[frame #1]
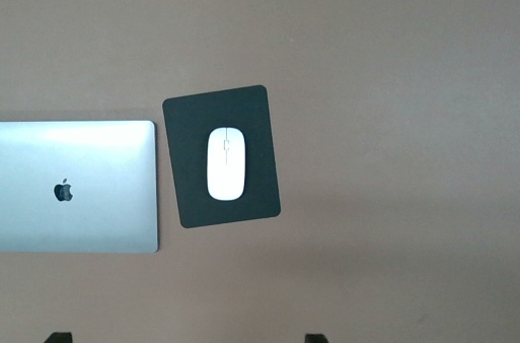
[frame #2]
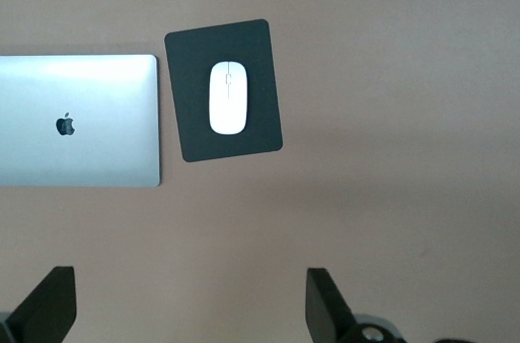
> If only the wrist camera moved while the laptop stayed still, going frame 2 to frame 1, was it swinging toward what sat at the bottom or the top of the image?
the top
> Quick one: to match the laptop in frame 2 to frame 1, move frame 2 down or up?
down
